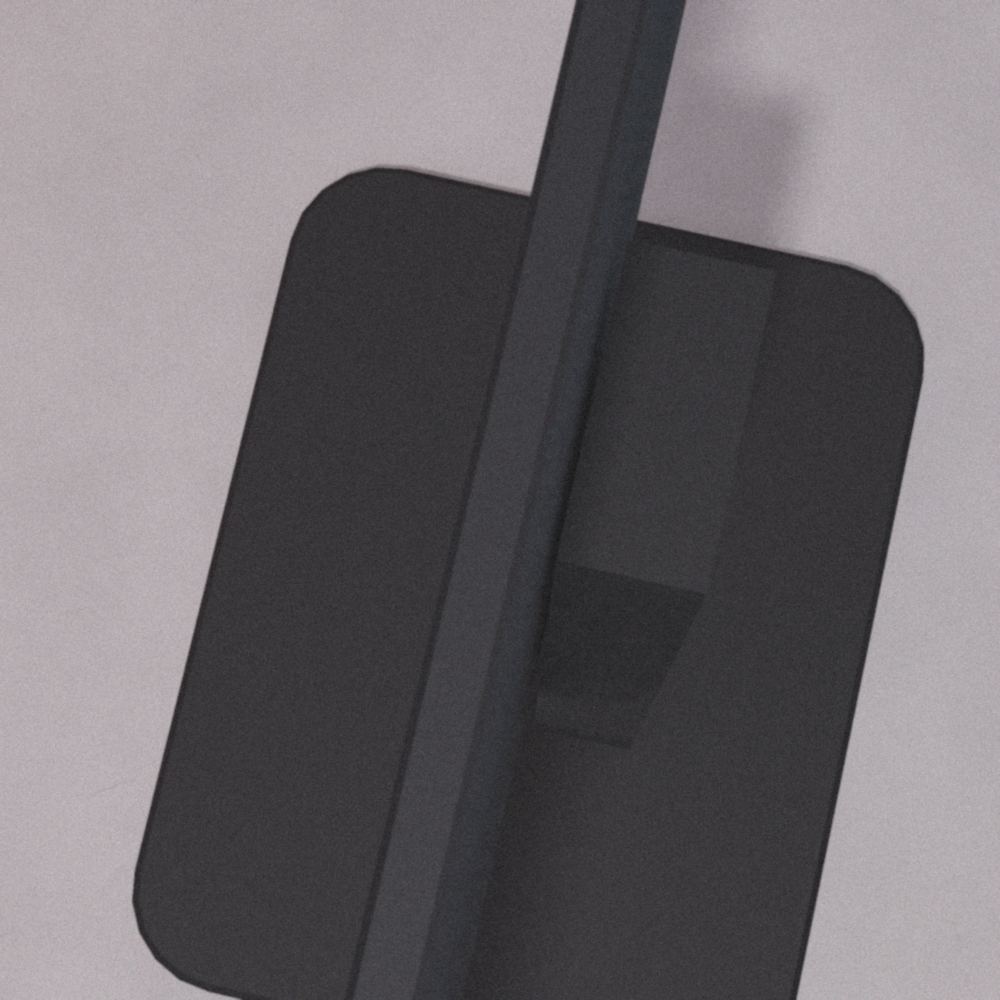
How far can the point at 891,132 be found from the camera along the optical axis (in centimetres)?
76.6

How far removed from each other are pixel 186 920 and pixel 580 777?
10.6 centimetres

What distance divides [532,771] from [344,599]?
0.214 ft

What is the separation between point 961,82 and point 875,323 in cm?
7.5

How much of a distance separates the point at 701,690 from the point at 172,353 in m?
0.17

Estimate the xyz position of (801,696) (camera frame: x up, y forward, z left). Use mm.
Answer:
(-50, 728, -77)

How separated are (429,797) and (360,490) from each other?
0.44 m

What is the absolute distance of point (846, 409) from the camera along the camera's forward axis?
74.2cm

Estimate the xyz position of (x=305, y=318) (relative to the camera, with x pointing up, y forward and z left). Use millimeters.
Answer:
(47, 746, 51)

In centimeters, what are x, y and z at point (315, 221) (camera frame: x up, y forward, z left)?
(7.3, 75.0, 4.9)

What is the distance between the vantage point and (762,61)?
2.523ft

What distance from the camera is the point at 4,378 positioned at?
753 mm

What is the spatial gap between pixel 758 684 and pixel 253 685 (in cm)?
12.9

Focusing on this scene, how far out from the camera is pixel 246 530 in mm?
736

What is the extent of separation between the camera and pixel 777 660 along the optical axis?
0.73 metres

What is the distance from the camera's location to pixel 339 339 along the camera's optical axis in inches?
29.32

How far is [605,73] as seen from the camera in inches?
12.48

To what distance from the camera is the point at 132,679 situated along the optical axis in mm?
739
